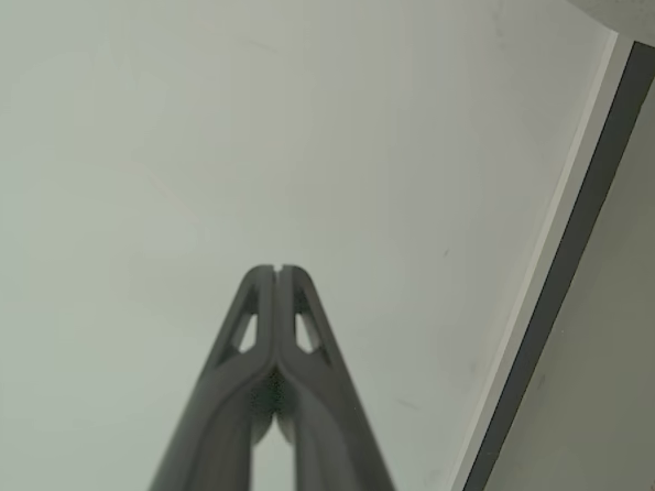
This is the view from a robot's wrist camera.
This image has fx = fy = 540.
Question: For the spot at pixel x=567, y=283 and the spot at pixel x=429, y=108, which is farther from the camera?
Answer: the spot at pixel x=567, y=283

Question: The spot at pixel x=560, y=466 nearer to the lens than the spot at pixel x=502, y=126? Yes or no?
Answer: no

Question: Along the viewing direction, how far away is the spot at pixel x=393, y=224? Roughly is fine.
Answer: 71 cm

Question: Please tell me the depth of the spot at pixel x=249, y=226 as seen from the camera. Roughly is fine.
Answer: 69 cm

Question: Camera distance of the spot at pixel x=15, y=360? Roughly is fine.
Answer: 73 cm

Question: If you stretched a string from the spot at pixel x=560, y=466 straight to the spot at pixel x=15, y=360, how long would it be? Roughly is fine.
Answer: 80 cm

